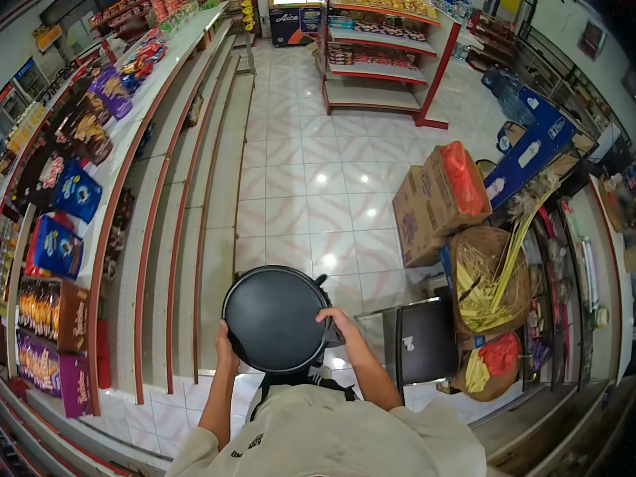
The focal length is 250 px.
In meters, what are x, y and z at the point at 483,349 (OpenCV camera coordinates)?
(0.942, 0.608, 1.031)

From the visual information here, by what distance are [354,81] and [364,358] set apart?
218.2 centimetres

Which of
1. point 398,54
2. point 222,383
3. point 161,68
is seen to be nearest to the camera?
point 222,383

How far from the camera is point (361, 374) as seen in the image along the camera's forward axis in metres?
0.494

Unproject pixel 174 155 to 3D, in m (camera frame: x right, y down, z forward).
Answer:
(-0.680, -0.403, 0.981)

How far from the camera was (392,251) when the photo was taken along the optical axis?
1537 mm

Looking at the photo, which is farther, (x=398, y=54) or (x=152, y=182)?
(x=398, y=54)

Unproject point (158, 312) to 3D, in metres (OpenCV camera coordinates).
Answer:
(-0.593, 0.281, 0.742)

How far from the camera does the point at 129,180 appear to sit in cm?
70.4

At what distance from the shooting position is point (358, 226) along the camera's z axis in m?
1.592

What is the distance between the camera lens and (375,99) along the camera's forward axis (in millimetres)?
1983

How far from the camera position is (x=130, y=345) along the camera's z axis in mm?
518

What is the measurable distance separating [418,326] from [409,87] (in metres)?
2.204

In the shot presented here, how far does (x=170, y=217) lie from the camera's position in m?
0.881

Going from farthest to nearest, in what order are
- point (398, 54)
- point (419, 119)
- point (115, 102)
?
point (419, 119) → point (398, 54) → point (115, 102)

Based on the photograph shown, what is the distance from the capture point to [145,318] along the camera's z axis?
28.53 inches

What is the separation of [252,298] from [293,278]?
0.117 metres

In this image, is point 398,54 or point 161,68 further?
point 398,54

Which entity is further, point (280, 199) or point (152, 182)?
point (280, 199)

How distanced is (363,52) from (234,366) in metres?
2.318

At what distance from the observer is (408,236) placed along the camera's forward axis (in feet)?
4.758

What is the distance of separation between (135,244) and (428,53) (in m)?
2.512

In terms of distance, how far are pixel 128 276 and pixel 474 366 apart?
1634mm
